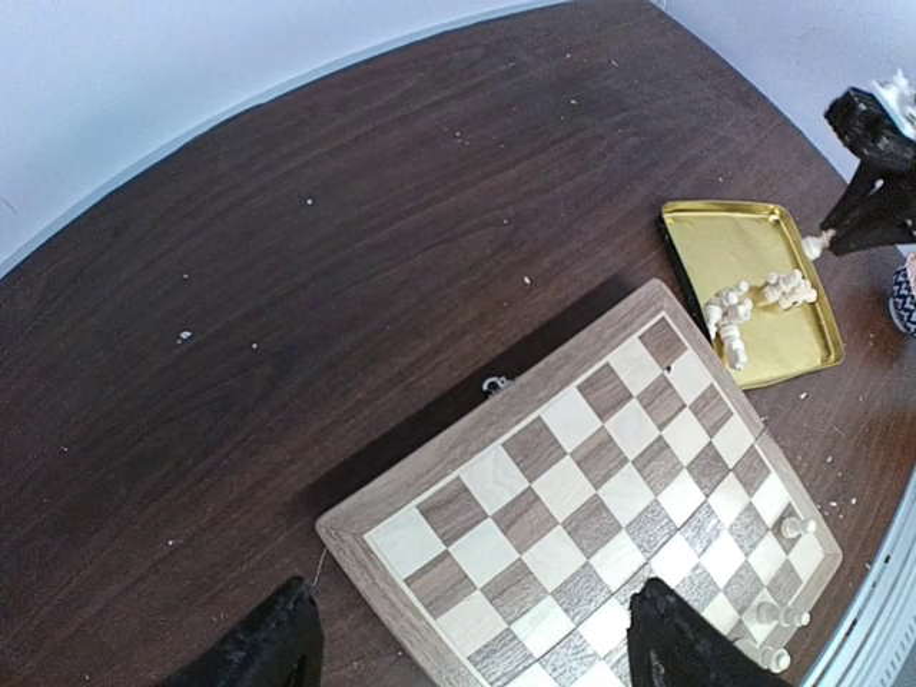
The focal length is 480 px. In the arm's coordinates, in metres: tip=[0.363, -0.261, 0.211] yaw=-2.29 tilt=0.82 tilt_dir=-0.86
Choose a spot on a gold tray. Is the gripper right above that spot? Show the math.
Gold tray: pixel (726, 242)
Spot straight below the gripper: (431, 567)
Error right in the picture ≈ 0.266 m
Error up in the picture ≈ 0.266 m
Picture right, in the arm's axes = (cos(yaw), sin(yaw)) = (cos(-2.29), sin(-2.29)) = (-0.659, -0.752)
Picture up, in the arm's axes = (-sin(yaw), cos(yaw)) = (0.752, -0.659)
Move = error right × picture right + error up × picture up = 0.266 × (-0.659, -0.752) + 0.266 × (0.752, -0.659) = (0.025, -0.375) m
Goal = tip + move = (0.363, -0.261) + (0.025, -0.375) = (0.388, -0.636) m
Distance to move = √(0.025² + (-0.375)²) = 0.376 m
Lined up (within 0.02 m)? 0.376 ≥ 0.02, so no
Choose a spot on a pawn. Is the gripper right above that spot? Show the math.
Pawn: pixel (793, 528)
Spot straight below the gripper: (431, 567)
Error right in the picture ≈ 0.263 m
Error up in the picture ≈ 0.006 m
Picture right, in the arm's axes = (cos(yaw), sin(yaw)) = (cos(-2.29), sin(-2.29)) = (-0.659, -0.752)
Picture up, in the arm's axes = (-sin(yaw), cos(yaw)) = (0.752, -0.659)
Move = error right × picture right + error up × picture up = 0.263 × (-0.659, -0.752) + 0.006 × (0.752, -0.659) = (-0.169, -0.202) m
Goal = tip + move = (0.363, -0.261) + (-0.169, -0.202) = (0.194, -0.463) m
Distance to move = √((-0.169)² + (-0.202)²) = 0.263 m
Lined up (within 0.02 m)? 0.263 ≥ 0.02, so no
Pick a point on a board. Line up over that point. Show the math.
Board: pixel (621, 468)
Spot straight below the gripper: (431, 567)
Error right in the picture ≈ 0.117 m
Error up in the picture ≈ 0.057 m
Picture right, in the arm's axes = (cos(yaw), sin(yaw)) = (cos(-2.29), sin(-2.29)) = (-0.659, -0.752)
Picture up, in the arm's axes = (-sin(yaw), cos(yaw)) = (0.752, -0.659)
Move = error right × picture right + error up × picture up = 0.117 × (-0.659, -0.752) + 0.057 × (0.752, -0.659) = (-0.034, -0.126) m
Goal = tip + move = (0.363, -0.261) + (-0.034, -0.126) = (0.329, -0.387) m
Distance to move = √((-0.034)² + (-0.126)²) = 0.131 m
Lined up already (within 0.02 m)? 0.131 ≥ 0.02, so no
